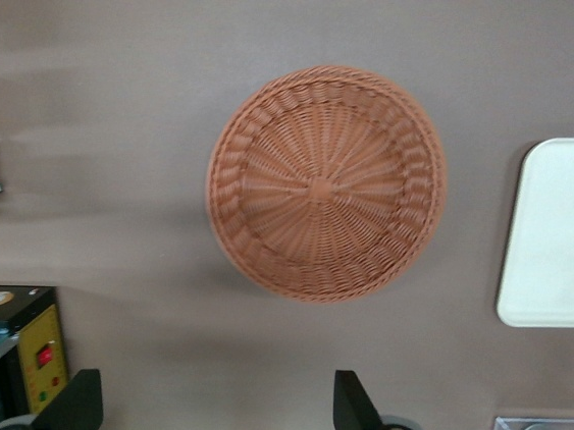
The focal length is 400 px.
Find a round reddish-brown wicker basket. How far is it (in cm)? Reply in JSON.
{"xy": [325, 178], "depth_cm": 52.2}
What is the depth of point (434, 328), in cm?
59.1
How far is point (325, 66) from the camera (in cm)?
44.5
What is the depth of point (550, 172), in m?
0.516
